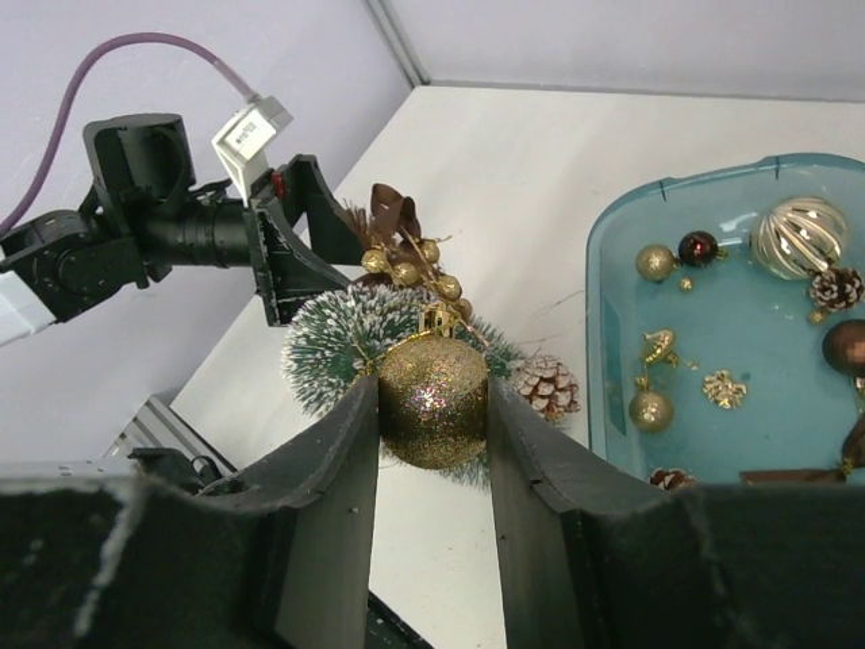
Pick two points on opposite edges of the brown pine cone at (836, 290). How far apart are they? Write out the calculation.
Actual size: about 3.8 cm
Opposite edges: (836, 268), (836, 311)
Apparent size = 311 - 268 = 43 px
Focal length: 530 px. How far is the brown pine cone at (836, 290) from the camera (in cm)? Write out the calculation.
Depth = focal length * actual size / apparent size = 530 * 3.8 / 43 = 46.8 cm
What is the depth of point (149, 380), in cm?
82.6
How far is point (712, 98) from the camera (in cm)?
66.2
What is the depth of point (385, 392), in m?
0.142
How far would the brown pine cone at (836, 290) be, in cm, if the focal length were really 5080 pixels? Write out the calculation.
Depth = focal length * actual size / apparent size = 5080 * 3.8 / 43 = 448.9 cm
